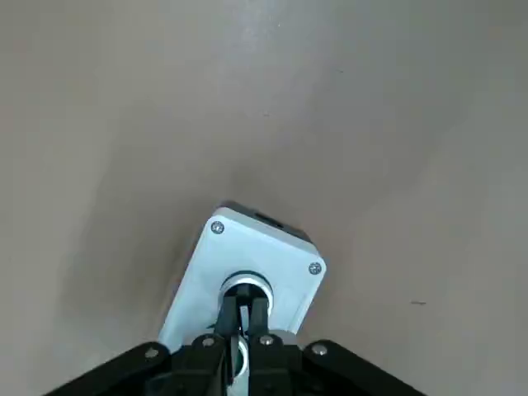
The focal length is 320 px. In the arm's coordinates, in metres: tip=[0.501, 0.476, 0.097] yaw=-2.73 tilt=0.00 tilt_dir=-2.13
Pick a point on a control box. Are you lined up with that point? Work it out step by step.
Control box: pixel (280, 262)
Spot straight below the gripper: (253, 260)
Error right in the image ≈ 0.018 m
Error up in the image ≈ 0.018 m
Image right, in the arm's axes = (cos(yaw), sin(yaw)) = (cos(-2.73), sin(-2.73)) = (-0.916, -0.400)
Image up, in the arm's axes = (-sin(yaw), cos(yaw)) = (0.400, -0.916)
Move = error right * image right + error up * image up = 0.018 * (-0.916, -0.400) + 0.018 * (0.400, -0.916) = (-0.009, -0.024) m
New position = tip + move = (0.501, 0.476) + (-0.009, -0.024) = (0.492, 0.452) m
Length of the move = sqrt((-0.009)^2 + (-0.024)^2) = 0.026 m
Lined up (within 0.02 m)? 0.026 >= 0.02, so no
